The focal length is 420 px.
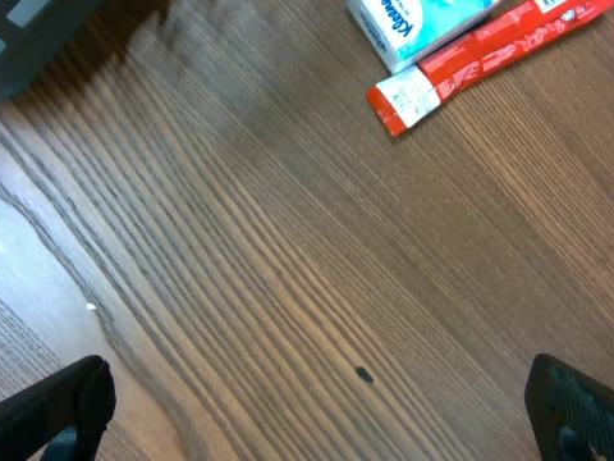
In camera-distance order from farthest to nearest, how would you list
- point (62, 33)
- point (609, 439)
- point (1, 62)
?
point (62, 33) > point (1, 62) > point (609, 439)

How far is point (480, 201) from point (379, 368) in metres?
0.119

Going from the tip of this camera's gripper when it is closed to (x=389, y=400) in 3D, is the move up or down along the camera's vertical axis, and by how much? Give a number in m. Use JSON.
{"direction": "down", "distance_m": 0.069}

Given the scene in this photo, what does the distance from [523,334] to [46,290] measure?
0.948 ft

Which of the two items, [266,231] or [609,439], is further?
[266,231]

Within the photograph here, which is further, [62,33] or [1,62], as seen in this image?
[62,33]

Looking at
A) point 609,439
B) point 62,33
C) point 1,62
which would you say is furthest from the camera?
point 62,33

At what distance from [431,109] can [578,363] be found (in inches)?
7.18

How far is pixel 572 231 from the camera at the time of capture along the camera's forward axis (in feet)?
0.824

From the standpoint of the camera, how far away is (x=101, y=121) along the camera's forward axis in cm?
24.7

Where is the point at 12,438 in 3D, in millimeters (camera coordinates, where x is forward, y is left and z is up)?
(68, 47, -33)

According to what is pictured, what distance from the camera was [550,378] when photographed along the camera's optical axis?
8.4cm

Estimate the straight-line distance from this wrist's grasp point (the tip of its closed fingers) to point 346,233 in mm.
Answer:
159

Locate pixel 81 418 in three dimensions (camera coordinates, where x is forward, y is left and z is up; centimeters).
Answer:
(8.5, 4.6, -3.8)

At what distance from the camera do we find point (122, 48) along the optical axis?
24.7cm

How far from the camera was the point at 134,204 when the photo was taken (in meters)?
0.248

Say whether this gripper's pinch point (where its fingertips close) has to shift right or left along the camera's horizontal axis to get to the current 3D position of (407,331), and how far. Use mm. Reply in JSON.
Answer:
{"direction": "right", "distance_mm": 59}

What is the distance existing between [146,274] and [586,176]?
0.904ft

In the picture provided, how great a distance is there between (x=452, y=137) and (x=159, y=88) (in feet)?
0.583

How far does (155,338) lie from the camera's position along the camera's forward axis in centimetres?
24.9

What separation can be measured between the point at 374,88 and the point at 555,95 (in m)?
0.114

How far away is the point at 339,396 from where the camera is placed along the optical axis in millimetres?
250

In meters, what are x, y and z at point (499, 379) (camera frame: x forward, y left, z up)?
(0.251, -0.119, -0.092)

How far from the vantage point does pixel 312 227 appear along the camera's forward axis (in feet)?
0.818

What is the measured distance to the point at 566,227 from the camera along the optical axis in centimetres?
25.1

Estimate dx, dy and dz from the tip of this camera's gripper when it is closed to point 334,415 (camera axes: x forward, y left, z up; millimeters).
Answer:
(155, -15, -78)
